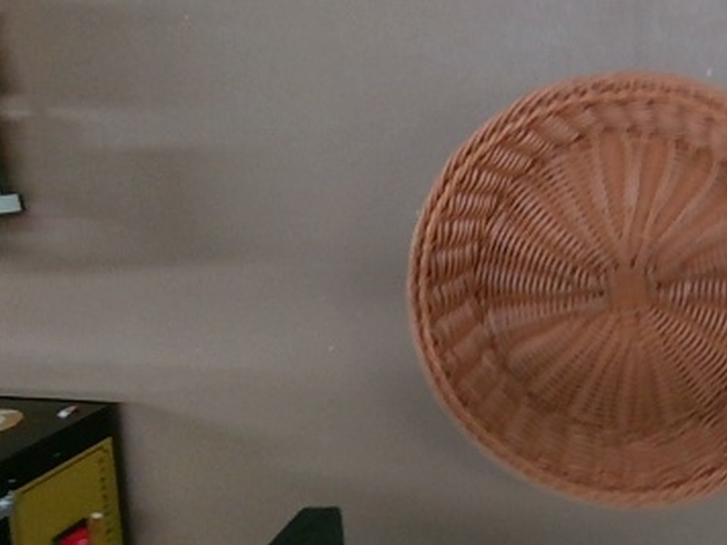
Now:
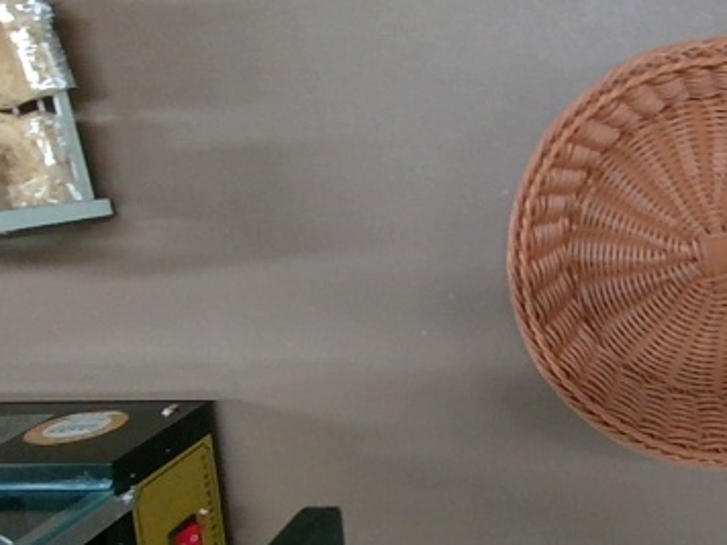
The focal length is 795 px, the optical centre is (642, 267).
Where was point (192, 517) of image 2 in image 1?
[83, 521]
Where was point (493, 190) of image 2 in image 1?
[405, 210]
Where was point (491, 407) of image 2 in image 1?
[395, 426]
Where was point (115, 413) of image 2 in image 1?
[10, 411]
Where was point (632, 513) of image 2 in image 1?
[533, 542]
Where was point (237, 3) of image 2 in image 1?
[155, 5]
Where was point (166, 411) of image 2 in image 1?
[63, 412]
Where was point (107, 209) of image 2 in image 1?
[15, 205]
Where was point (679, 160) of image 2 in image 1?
[591, 191]
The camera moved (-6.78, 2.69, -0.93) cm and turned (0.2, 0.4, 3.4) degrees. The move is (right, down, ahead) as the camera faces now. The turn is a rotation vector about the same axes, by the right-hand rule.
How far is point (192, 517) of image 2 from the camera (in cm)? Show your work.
In image 1: (83, 521)
Lens distortion: small
Corrected for the turn = (83, 521) rotated by (-0.2, -0.4, -3.4) degrees = (90, 558)
Disparity in x = 90 - 192 = -102 px
Pixels from centre = 90 - 642 = -552 px
Depth = (focal length * move right - pixels from centre * move ahead) / disparity = (795 * (-6.78) - (-552) * (-0.93)) / (-102) = (-5390.1 - 513.36) / (-102) = -5903.46 / (-102) = 57.9 cm
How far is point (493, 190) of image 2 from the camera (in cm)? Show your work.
In image 1: (405, 210)
Lens distortion: small
Corrected for the turn = (405, 210) rotated by (-0.2, -0.4, -3.4) degrees = (396, 227)
Disparity in x = 396 - 493 = -97 px
Pixels from centre = 396 - 642 = -246 px
Depth = (focal length * move right - pixels from centre * move ahead) / disparity = (795 * (-6.78) - (-246) * (-0.93)) / (-97) = (-5390.1 - 228.78) / (-97) = -5618.88 / (-97) = 57.9 cm
